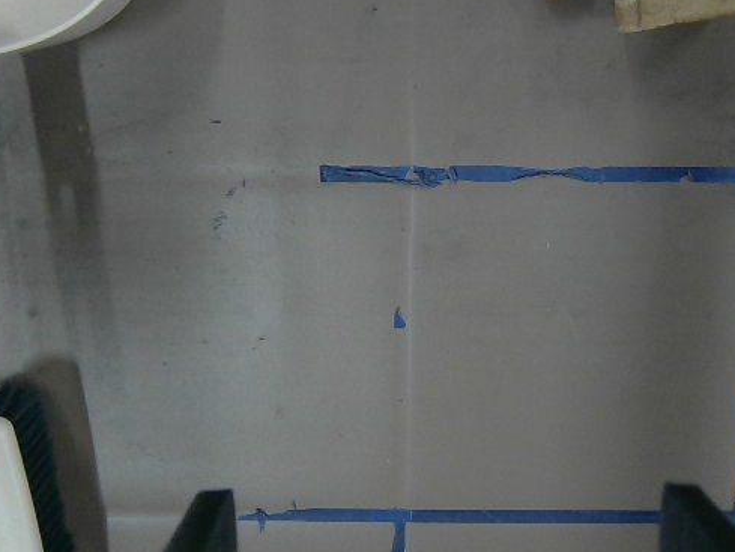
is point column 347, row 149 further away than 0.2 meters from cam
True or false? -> true
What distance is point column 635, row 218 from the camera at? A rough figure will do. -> 0.44 meters
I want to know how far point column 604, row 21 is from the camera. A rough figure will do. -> 0.41 meters
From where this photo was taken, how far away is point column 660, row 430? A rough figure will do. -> 0.47 meters
